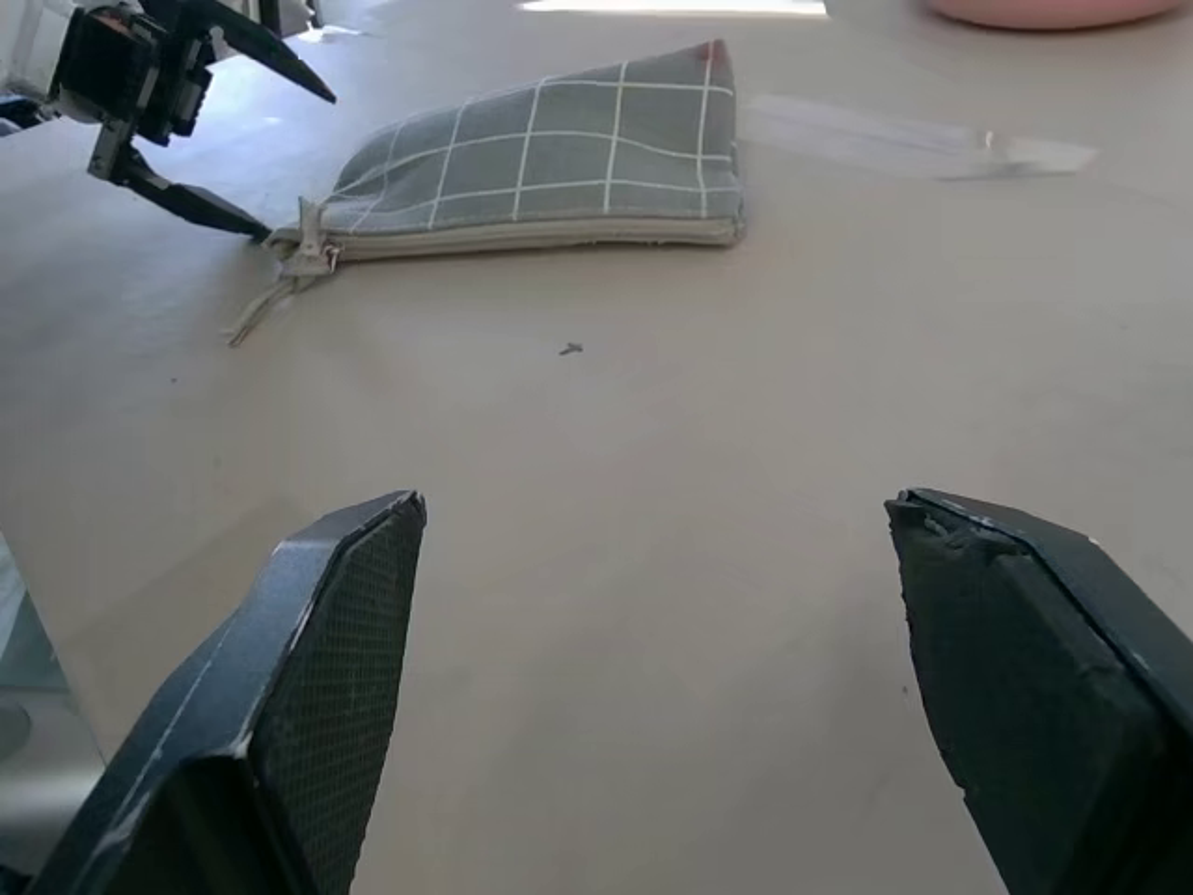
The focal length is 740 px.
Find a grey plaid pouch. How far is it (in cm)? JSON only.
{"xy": [619, 153], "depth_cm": 30.9}
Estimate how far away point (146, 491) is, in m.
0.247
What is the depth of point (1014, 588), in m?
0.071
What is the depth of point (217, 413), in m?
0.273
